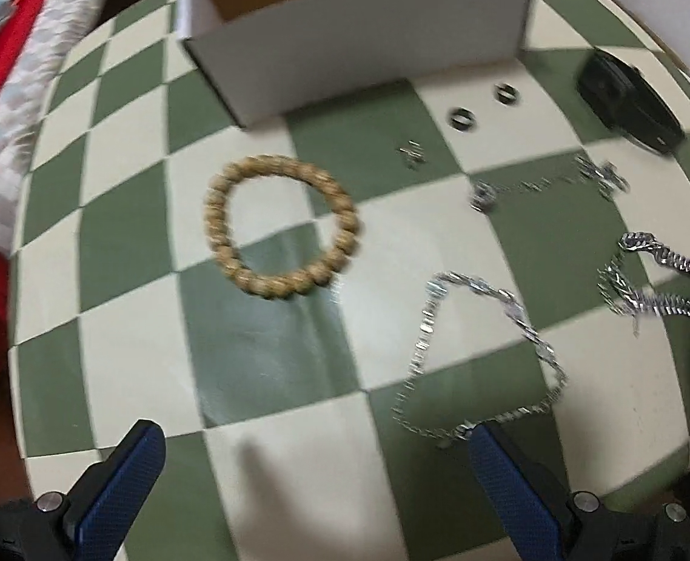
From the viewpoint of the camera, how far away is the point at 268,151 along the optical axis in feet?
0.62

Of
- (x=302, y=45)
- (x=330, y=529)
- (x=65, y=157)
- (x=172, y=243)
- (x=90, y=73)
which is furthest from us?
(x=90, y=73)

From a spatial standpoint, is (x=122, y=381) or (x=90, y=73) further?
(x=90, y=73)

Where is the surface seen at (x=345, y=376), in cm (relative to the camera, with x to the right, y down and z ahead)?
(0.0, 4.0, 15.0)

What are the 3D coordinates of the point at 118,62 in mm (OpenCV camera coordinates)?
(-203, -211, 256)

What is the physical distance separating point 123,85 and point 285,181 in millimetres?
200

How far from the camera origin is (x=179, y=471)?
14.6cm

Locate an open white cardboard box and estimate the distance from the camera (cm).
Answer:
(356, 24), 14.7 cm

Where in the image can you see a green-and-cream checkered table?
[253, 339]

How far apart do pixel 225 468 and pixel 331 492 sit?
1.95 inches

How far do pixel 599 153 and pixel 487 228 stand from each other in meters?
0.09

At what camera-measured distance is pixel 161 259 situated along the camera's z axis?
0.592 feet

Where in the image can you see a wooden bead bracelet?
(280, 227)

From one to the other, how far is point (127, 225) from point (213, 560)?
19.0 cm

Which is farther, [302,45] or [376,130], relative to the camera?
[376,130]

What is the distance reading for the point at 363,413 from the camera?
0.473ft

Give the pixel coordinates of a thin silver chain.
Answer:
(483,352)

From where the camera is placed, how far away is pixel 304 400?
149 millimetres

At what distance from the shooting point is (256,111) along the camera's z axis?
0.19 m

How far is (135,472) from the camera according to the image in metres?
0.08

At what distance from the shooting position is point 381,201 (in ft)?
0.56
